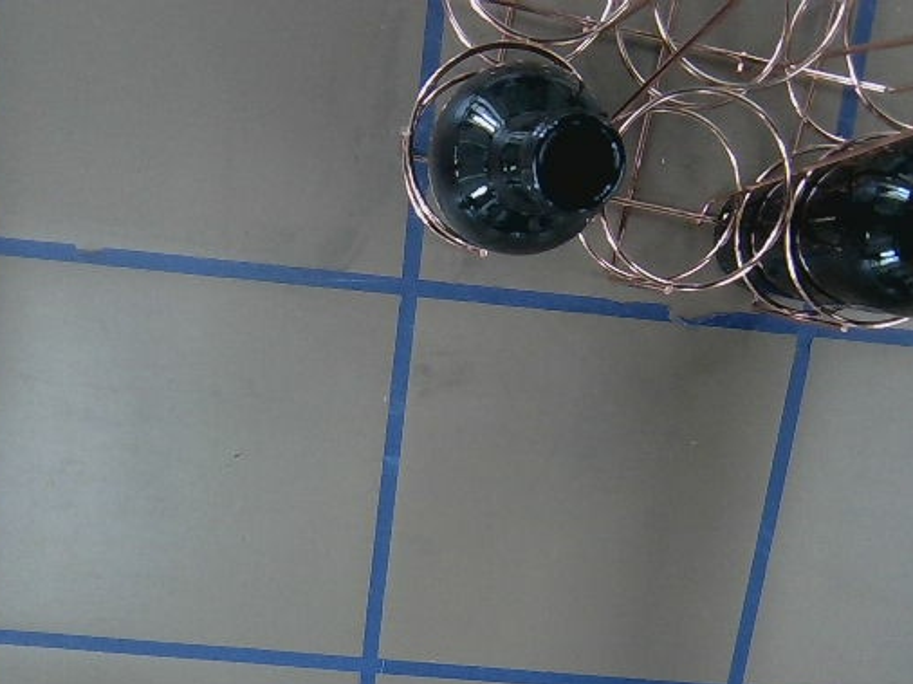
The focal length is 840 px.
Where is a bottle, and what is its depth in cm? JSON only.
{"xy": [527, 157], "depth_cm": 23.3}
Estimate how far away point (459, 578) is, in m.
0.52
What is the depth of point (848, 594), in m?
0.54
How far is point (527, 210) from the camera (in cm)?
30.2
